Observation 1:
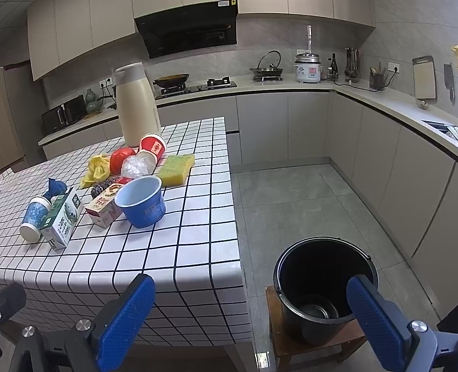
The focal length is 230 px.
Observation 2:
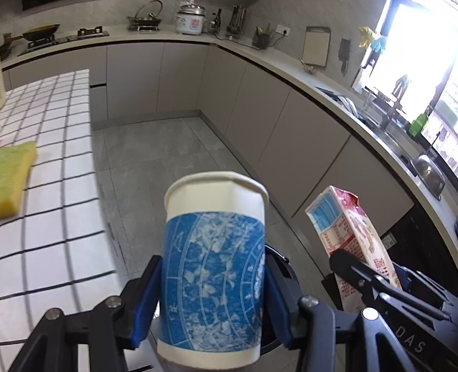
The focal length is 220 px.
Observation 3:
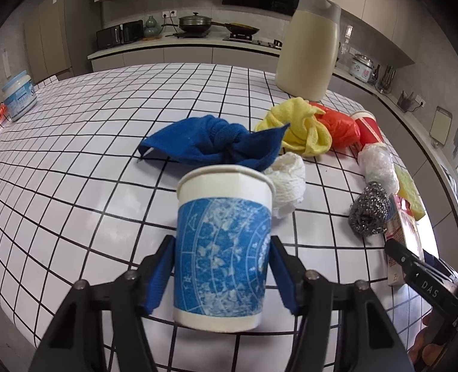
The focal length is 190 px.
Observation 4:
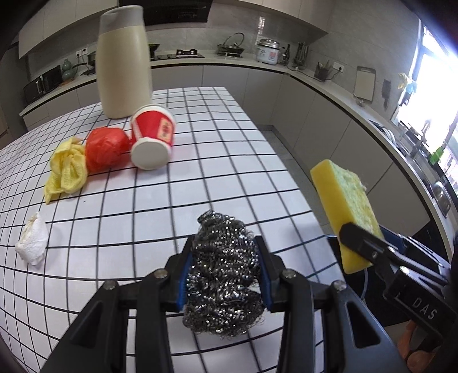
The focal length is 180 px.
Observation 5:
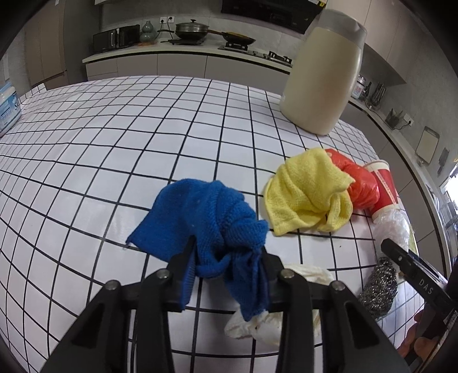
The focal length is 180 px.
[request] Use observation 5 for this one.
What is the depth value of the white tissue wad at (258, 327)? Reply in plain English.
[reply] I'd say 85 mm.
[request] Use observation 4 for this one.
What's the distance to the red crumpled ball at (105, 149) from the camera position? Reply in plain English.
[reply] Somewhere near 182 mm.
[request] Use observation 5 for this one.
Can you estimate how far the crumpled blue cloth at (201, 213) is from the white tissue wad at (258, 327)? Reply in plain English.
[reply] About 84 mm.
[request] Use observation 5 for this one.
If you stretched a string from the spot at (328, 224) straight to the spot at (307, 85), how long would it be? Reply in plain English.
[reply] I'd say 237 mm.
